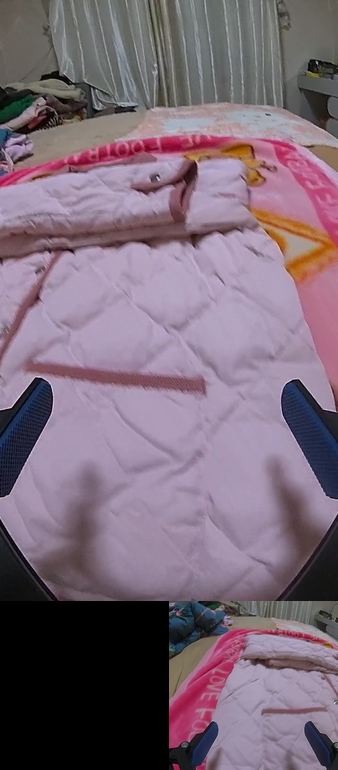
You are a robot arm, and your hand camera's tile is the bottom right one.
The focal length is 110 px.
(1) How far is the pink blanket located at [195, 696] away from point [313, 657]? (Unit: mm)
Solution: 356 mm
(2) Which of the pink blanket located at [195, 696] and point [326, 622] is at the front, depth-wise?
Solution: The pink blanket located at [195, 696]
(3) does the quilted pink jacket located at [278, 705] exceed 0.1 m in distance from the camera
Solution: Yes
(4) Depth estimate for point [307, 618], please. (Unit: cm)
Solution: 212.1 cm
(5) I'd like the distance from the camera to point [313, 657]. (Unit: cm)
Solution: 28.6 cm
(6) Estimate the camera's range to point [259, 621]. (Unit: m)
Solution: 1.095 m
